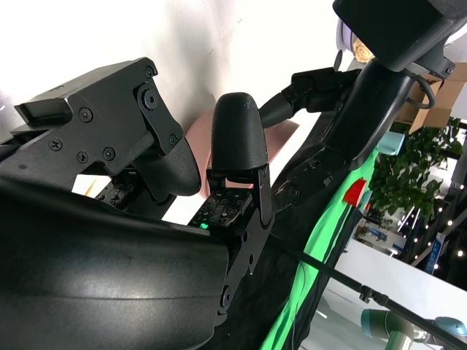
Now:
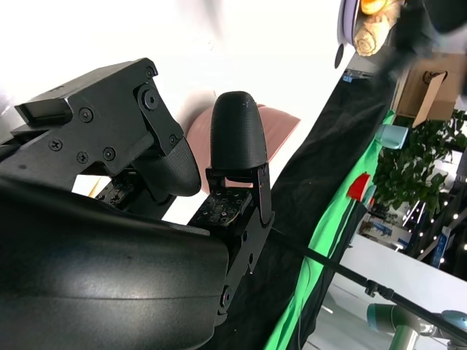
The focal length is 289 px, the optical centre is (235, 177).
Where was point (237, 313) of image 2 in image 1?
[231, 317]
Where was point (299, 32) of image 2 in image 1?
[299, 37]
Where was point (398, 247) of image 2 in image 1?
[392, 252]
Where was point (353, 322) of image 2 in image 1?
[347, 327]
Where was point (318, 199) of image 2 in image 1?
[314, 204]
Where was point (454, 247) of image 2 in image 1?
[448, 253]
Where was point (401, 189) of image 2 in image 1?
[397, 194]
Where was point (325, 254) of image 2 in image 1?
[320, 259]
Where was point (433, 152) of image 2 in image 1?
[428, 158]
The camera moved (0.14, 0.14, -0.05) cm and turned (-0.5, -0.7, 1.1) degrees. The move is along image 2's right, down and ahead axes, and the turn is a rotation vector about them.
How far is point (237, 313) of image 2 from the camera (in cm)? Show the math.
In image 1: (231, 317)
Lens distortion: small
Corrected for the turn = (231, 317) rotated by (0.5, 0.7, -1.1) degrees = (237, 314)
Shift in y = 314 - 313 = 1 px, too small to triangulate
Estimated depth ≈ 79.5 cm
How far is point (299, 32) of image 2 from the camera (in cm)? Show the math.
In image 1: (299, 37)
Lens distortion: small
Corrected for the turn = (299, 37) rotated by (0.5, 0.7, -1.1) degrees = (300, 32)
Shift in x = 300 - 299 = 1 px, too small to triangulate
Estimated depth ≈ 46.5 cm
